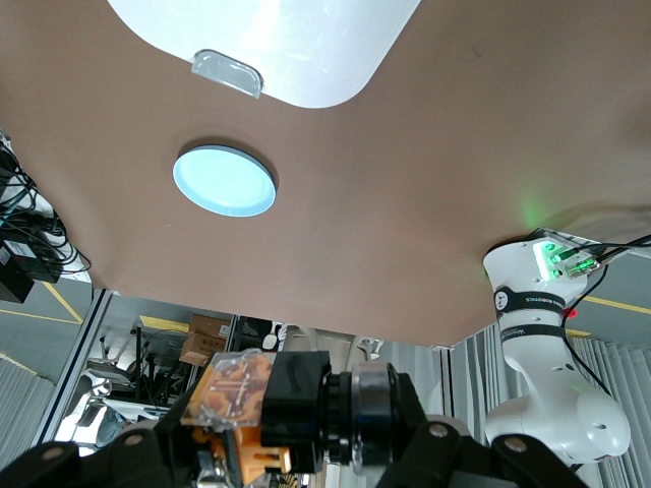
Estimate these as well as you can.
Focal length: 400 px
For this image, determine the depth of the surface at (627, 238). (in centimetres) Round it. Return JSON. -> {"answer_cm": 77}
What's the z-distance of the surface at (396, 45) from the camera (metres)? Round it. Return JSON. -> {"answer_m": 0.48}
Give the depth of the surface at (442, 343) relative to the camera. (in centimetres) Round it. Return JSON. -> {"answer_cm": 138}
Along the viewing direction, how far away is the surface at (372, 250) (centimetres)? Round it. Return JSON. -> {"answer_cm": 90}
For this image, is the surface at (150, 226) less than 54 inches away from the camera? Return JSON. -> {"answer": true}
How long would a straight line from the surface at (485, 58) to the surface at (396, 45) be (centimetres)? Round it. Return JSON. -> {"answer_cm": 11}
